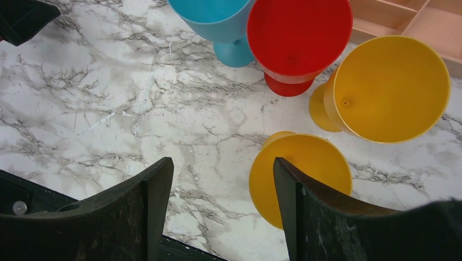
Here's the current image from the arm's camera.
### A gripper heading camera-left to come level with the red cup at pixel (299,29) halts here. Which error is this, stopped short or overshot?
Overshot

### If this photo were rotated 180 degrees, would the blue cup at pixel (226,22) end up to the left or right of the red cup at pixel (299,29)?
Right

